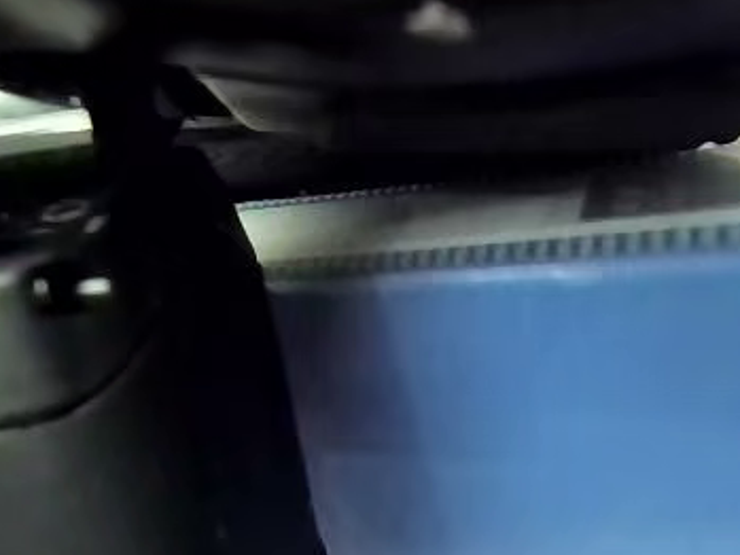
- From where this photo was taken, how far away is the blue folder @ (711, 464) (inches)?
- Approximately 3.1 inches
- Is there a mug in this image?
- No
